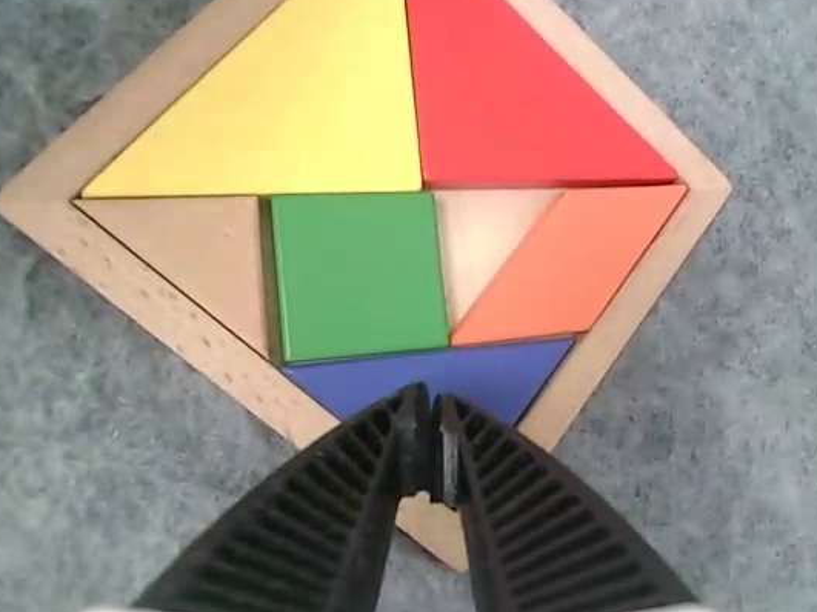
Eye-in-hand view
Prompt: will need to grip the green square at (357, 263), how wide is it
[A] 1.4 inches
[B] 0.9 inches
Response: A

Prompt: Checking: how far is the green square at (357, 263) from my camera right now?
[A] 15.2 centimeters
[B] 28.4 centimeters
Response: A

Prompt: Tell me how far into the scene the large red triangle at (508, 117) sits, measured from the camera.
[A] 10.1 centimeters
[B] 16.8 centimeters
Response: B

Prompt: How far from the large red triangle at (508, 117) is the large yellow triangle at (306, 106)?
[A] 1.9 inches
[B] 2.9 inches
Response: A

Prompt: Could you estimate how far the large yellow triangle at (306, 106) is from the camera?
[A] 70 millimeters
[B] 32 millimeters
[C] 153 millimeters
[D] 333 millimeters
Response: C

